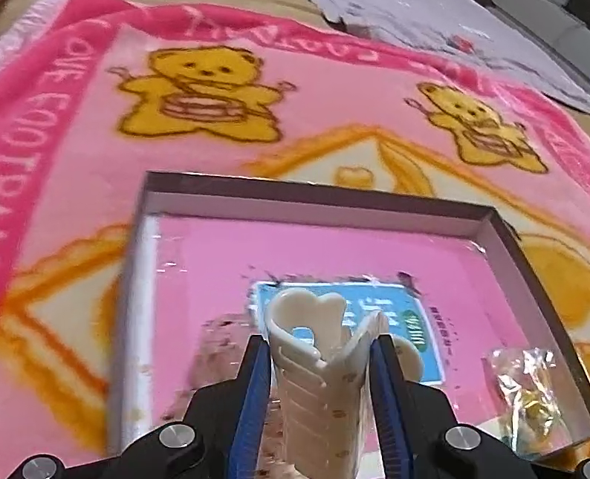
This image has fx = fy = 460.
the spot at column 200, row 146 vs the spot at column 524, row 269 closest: the spot at column 524, row 269
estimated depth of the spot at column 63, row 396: 223 mm
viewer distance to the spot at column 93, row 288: 279 mm
